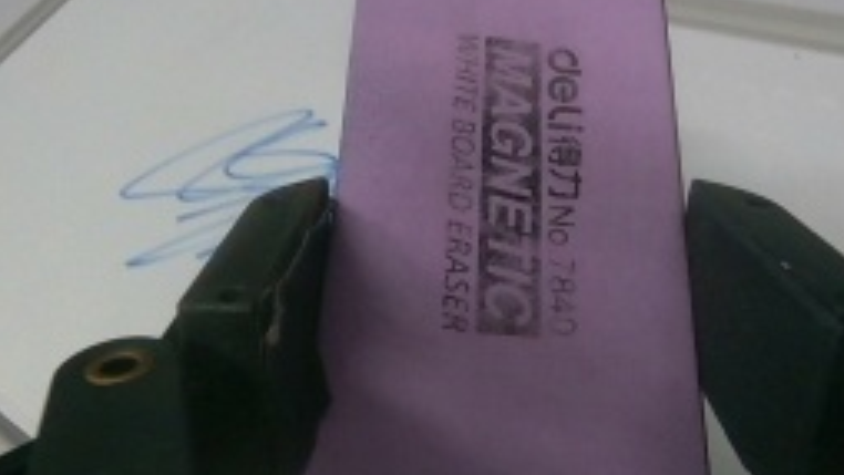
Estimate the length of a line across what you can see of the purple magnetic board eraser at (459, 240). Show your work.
Real size ≈ 4.5 cm
Endpoints: (333, 240), (682, 240)
Apparent size = 682 - 333 = 349 px
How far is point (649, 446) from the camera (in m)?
0.084
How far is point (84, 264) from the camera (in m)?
0.273
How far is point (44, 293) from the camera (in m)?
0.270
